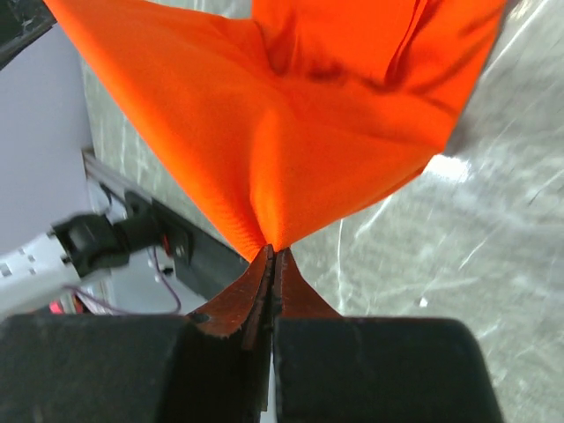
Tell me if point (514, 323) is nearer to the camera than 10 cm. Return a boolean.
False
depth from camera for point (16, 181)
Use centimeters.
Roughly 66.7 cm.
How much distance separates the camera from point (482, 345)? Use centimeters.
Its depth is about 27.6 cm.
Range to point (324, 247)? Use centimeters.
Roughly 35.8 cm.
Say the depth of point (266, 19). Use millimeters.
The depth is 296 mm.
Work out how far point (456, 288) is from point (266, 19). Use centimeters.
My estimate is 27.4 cm.
